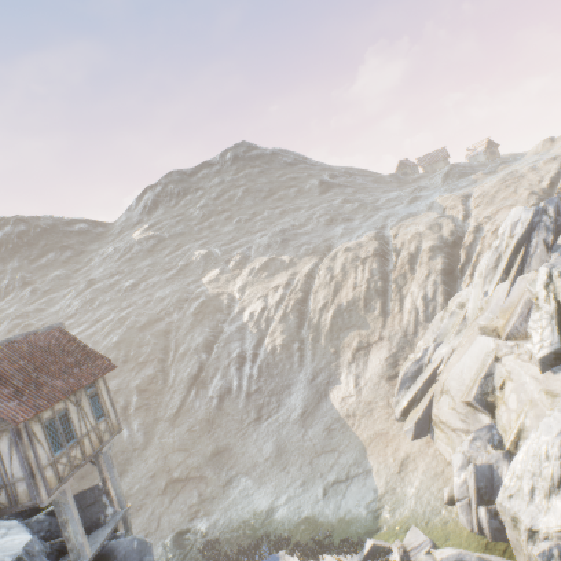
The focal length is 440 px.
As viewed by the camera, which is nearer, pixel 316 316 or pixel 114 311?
pixel 316 316

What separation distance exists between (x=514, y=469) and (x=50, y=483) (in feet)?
60.8

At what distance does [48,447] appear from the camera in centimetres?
1679

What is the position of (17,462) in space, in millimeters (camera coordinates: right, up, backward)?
(-9506, -6530, -15832)

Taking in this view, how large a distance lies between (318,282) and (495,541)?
3398 centimetres

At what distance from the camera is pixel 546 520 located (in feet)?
54.9

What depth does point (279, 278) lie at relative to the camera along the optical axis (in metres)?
59.4

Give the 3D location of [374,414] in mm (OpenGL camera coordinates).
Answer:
(6655, -9562, -32688)

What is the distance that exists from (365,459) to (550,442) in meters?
13.0

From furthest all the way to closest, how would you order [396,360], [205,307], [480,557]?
[205,307] → [396,360] → [480,557]

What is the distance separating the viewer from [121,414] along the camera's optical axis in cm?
4299

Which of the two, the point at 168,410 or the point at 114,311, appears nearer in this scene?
the point at 168,410

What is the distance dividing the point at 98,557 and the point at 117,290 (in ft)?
202

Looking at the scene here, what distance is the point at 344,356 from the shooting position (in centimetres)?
4014

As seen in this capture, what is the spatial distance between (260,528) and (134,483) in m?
13.1

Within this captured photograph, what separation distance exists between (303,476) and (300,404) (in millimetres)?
7383

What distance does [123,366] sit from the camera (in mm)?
51331

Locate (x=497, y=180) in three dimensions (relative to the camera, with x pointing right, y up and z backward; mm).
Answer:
(26173, 12200, -54169)

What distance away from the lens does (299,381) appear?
39964 mm

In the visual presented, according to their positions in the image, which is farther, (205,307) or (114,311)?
(114,311)

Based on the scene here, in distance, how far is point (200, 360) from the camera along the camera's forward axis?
47645 mm

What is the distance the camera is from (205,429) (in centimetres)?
3869

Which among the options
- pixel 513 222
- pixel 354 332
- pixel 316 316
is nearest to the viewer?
pixel 513 222
